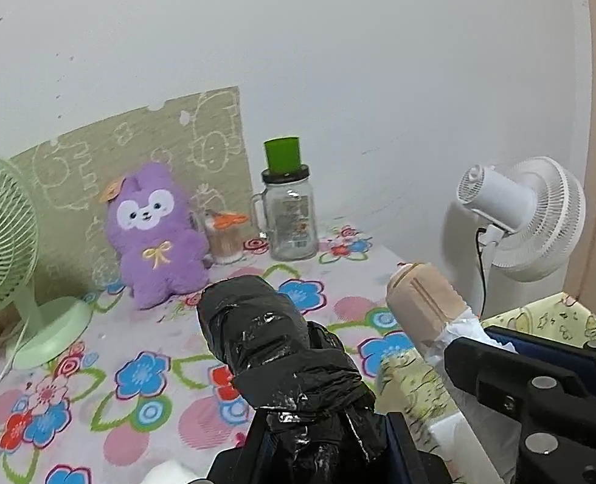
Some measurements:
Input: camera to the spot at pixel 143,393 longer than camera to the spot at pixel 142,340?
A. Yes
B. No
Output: B
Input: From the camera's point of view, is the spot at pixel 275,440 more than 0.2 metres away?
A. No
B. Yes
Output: A
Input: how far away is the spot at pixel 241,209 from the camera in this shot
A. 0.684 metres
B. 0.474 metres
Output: A
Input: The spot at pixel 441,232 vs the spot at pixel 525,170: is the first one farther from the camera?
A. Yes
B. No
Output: A
